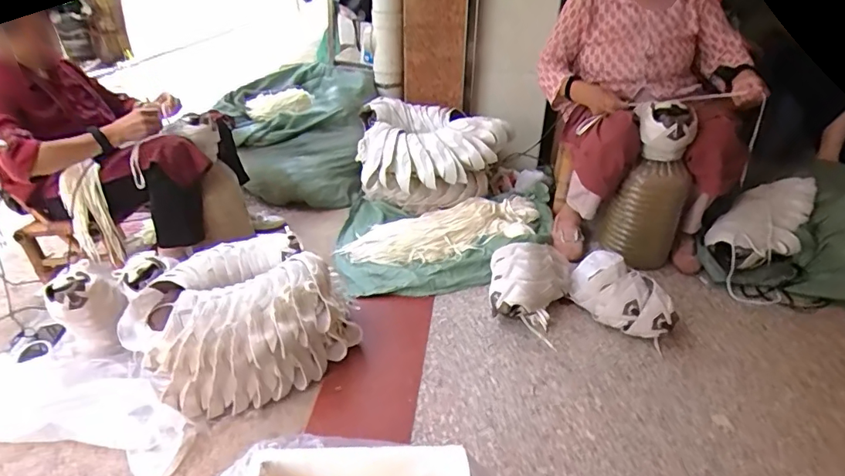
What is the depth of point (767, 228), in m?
1.381
